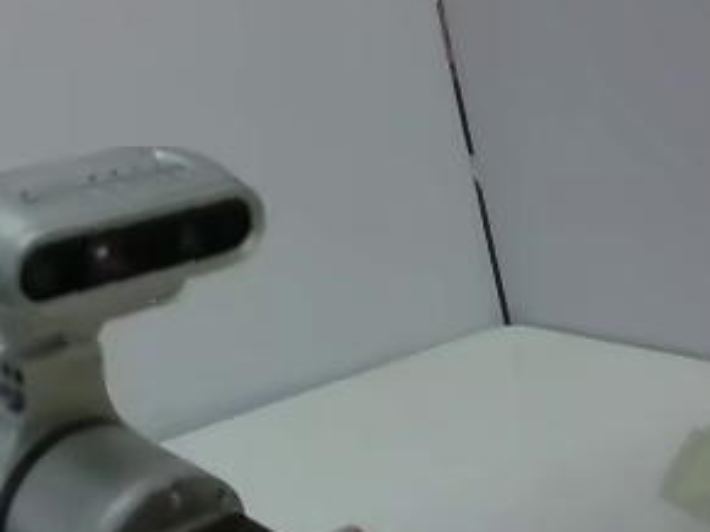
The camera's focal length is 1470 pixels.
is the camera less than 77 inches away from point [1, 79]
Yes
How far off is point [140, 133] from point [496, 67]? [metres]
~0.232 metres
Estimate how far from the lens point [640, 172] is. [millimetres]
~863 millimetres
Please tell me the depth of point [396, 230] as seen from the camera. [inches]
~39.8 inches
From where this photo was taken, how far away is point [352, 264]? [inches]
~39.4 inches
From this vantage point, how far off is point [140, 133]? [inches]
~36.5 inches
